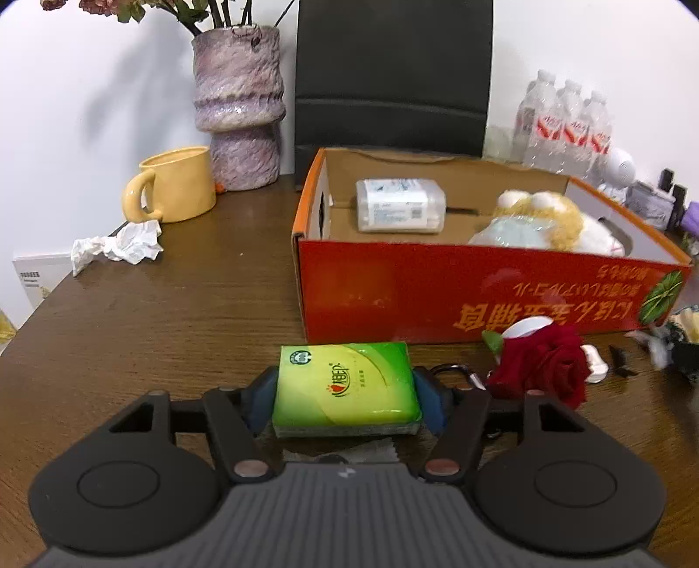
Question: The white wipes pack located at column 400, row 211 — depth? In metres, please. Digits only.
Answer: 0.293

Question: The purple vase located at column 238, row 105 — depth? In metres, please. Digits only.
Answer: 0.353

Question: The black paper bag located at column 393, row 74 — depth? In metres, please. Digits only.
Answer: 0.343

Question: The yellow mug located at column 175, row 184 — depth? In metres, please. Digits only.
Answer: 0.324

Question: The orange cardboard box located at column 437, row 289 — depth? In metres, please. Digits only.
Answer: 0.164

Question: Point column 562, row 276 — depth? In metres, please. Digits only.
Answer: 0.160

